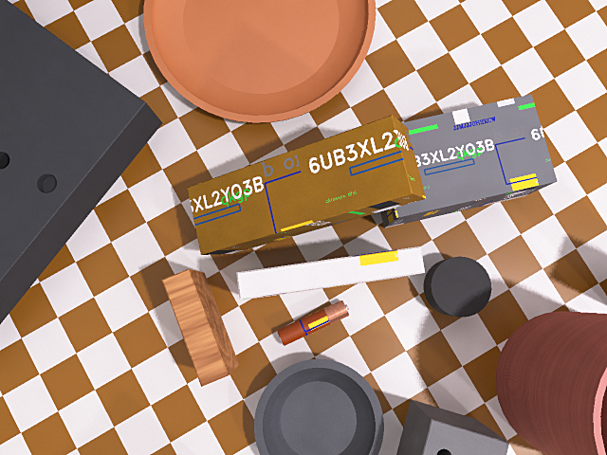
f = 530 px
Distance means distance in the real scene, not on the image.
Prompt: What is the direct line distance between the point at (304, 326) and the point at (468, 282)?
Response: 10 centimetres

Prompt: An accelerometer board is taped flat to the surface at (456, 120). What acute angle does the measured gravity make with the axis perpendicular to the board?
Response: 0°

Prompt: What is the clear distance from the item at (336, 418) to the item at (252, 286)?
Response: 4 centimetres

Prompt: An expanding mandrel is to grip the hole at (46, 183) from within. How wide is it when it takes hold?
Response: 1 centimetre

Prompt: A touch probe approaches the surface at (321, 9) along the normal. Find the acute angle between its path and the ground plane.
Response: 90°

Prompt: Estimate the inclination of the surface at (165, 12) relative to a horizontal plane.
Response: 23°

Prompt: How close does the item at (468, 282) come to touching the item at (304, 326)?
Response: 5 centimetres

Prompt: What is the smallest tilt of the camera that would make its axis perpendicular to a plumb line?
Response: 83°

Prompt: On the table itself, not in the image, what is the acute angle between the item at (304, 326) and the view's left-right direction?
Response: 25°

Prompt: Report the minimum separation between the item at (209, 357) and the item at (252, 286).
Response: 2 centimetres

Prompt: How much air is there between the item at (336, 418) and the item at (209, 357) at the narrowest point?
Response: 2 centimetres

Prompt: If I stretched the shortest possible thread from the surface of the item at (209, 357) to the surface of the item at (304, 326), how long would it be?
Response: 3 centimetres

